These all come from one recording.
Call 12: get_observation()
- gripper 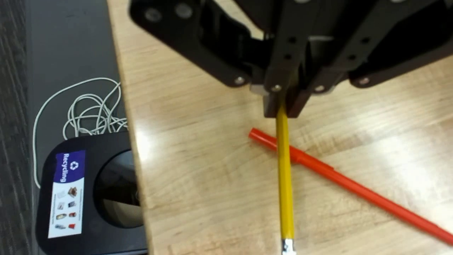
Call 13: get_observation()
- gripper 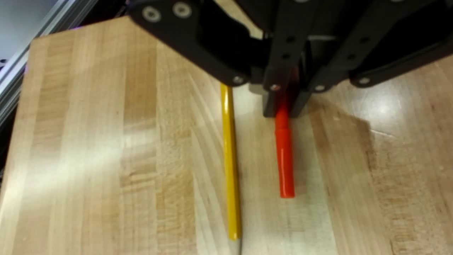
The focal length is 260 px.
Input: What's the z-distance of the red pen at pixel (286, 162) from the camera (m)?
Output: The red pen at pixel (286, 162) sits about 0.136m away.
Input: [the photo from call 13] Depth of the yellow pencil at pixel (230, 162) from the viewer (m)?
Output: 0.148m or so.
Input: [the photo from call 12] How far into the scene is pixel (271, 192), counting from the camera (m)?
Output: 0.161m from the camera.
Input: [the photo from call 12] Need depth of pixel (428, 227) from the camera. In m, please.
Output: It's 0.149m away.
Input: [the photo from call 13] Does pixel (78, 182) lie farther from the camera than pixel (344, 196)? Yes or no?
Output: yes
